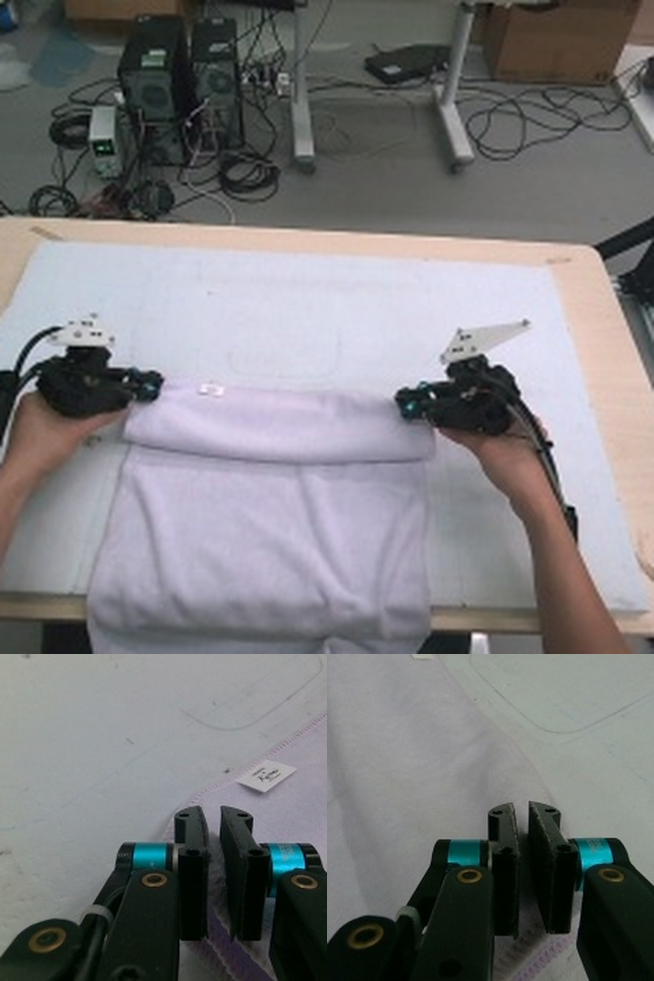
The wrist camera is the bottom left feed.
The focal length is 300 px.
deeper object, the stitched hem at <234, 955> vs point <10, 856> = point <10, 856>
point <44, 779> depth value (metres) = 0.149
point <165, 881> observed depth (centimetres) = 7.0
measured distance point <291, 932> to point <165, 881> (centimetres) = 3.0
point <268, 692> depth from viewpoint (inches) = 8.0
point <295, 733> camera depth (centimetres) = 18.4
